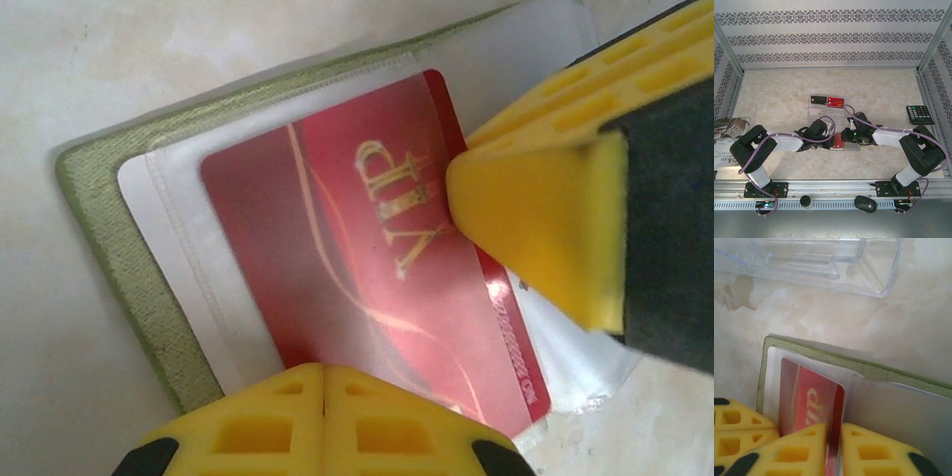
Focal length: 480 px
Along the tool axis, the red VIP card located at x=340, y=249 sits beyond the tool tip by 1.4 centimetres.
The gripper, to aim squarely at the red VIP card located at x=340, y=249, must move in the image up.
The side-to-side move that centers the gripper on the red VIP card located at x=340, y=249 is 0.3 centimetres right.
